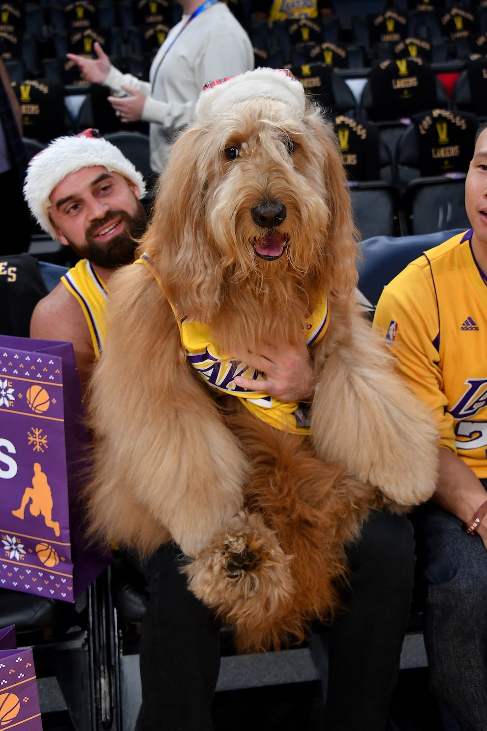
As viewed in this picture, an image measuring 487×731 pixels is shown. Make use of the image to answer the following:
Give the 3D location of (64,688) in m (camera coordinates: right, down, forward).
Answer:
(-0.48, 0.87, 1.82)

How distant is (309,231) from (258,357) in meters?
0.35

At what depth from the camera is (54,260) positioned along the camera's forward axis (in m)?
3.28

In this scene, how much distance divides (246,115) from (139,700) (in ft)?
5.57

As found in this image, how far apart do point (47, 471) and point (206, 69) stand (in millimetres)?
1957

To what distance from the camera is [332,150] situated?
1.53m

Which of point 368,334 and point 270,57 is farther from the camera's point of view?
point 270,57

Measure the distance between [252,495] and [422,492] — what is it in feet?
1.32

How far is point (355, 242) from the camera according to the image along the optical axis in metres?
1.65

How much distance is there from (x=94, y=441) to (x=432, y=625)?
978mm

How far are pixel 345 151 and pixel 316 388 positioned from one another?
9.23 ft

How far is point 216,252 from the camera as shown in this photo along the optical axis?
1452mm

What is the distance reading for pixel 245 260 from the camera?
4.64ft

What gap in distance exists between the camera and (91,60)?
3.25 metres

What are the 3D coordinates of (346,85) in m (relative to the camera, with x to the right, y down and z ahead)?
(0.87, -2.37, 5.69)

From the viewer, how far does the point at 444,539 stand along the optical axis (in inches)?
67.2

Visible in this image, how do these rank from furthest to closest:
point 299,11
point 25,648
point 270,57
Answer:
point 299,11, point 270,57, point 25,648

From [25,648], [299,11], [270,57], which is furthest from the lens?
[299,11]

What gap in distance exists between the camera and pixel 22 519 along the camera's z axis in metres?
1.69

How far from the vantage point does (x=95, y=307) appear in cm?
204

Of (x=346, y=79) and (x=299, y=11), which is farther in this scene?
(x=299, y=11)

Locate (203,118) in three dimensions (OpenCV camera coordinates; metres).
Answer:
(-0.09, -0.55, 1.49)

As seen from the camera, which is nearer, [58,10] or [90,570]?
[90,570]
